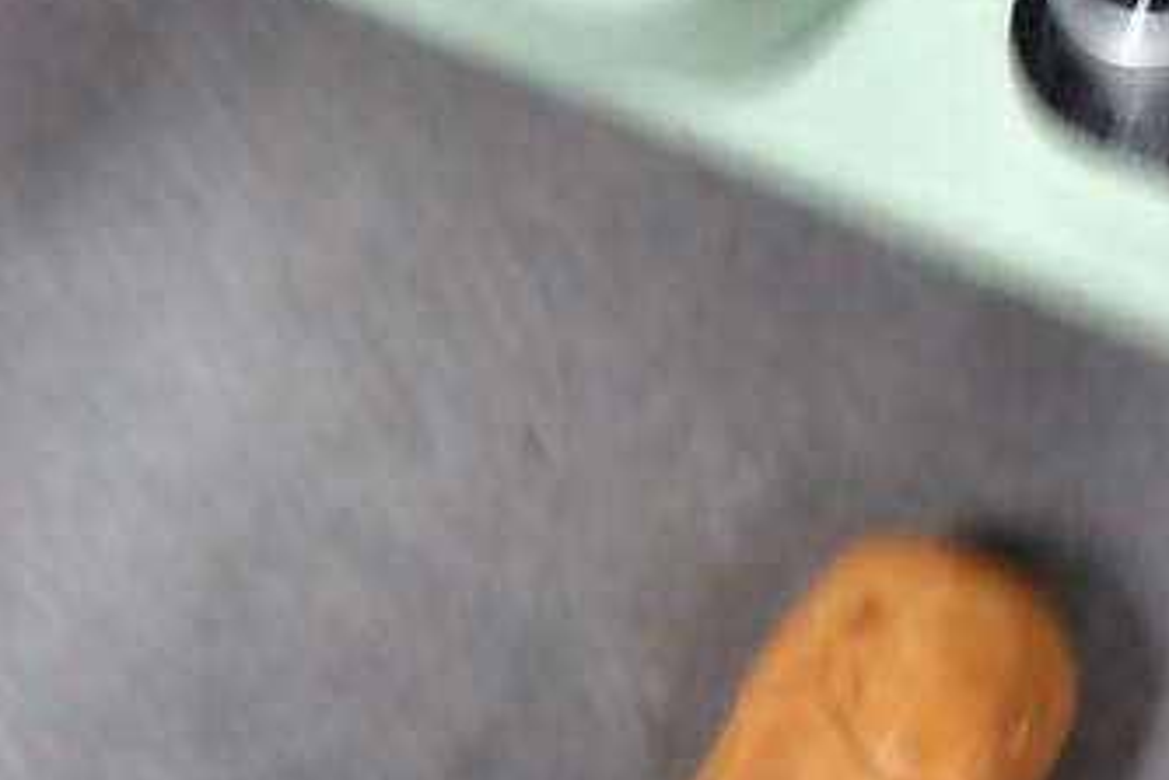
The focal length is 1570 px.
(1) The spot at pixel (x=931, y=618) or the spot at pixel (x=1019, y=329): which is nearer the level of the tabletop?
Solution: The spot at pixel (x=1019, y=329)
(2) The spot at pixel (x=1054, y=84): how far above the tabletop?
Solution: 58 mm
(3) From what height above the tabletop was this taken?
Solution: 270 mm
